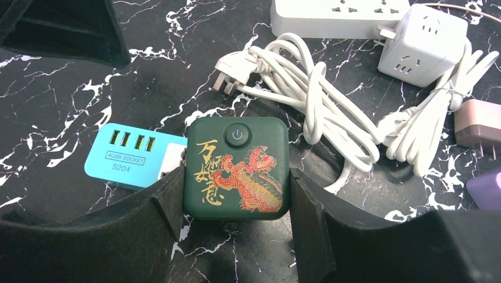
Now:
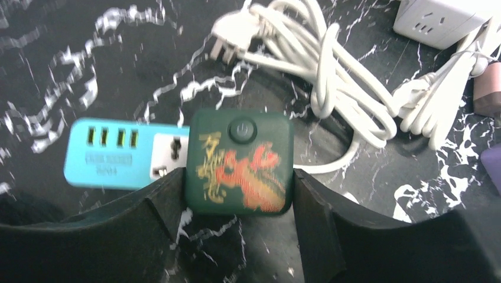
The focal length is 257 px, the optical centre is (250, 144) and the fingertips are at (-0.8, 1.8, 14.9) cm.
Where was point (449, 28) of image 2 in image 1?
[425, 69]
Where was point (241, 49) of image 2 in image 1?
[241, 83]
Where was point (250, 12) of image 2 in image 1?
[249, 53]
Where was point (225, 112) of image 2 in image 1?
[220, 120]
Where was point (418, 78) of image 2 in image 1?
[401, 111]
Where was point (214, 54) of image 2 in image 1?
[217, 86]
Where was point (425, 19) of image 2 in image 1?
[404, 61]
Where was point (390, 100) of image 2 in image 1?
[373, 129]
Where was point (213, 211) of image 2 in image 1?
[211, 215]
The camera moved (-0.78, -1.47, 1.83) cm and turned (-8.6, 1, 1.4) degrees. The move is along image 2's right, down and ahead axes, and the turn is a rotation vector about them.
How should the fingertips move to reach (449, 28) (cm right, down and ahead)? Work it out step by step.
Same point in image 1: (425, 69)
Lens distortion: small
With the camera's turn undone = (425, 69) rotated by (8.6, -1, -1.4) degrees = (426, 22)
Disparity in x = 426 - 449 = -23 px
Pixels from centre = 426 - 250 = 176 px
Depth = (focal length × move right - pixels from centre × move ahead) / disparity = (257 × (-0.78) - 176 × 1.83) / (-23) = (-200.46 - 322.08) / (-23) = -522.54 / (-23) = 22.7 cm
Right of the camera ≈ 17.8 cm
Down from the camera ≈ -10.4 cm
From the fingertips = (right, down, depth) - fingertips = (17.8, -10.4, 22.7) - (-0.8, 1.8, 14.9) = (18.6, -12.2, 7.8) cm
Between the fingers? no
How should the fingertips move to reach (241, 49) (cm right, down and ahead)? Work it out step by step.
Same point in image 1: (241, 83)
Lens distortion: small
With the camera's turn undone = (241, 83) rotated by (8.6, -1, -1.4) degrees = (234, 41)
Disparity in y = 41 - 49 = -8 px, too small to triangulate
Depth ≈ 21.8 cm
Right of the camera = (x - centre x) × depth / focal length = (241 - 250) × 21.8 / 257 = -0.8 cm
Down from the camera = (y - centre y) × depth / focal length = (49 - 144) × 21.8 / 257 = -8.1 cm
From the fingertips = (right, down, depth) - fingertips = (-0.8, -8.1, 21.8) - (-0.8, 1.8, 14.9) = (0.0, -9.9, 6.9) cm
Between the fingers? no
